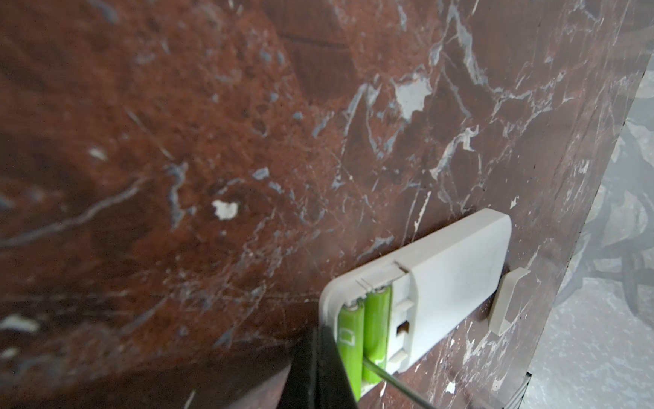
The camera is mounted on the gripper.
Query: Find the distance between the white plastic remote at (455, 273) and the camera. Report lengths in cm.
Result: Approximately 12.9cm
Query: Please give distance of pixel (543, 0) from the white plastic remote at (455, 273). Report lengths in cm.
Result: Approximately 14.9cm
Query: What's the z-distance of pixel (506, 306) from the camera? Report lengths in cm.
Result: Approximately 22.6cm
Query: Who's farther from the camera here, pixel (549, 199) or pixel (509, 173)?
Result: Pixel (549, 199)
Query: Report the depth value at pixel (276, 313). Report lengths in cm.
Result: Approximately 8.5cm
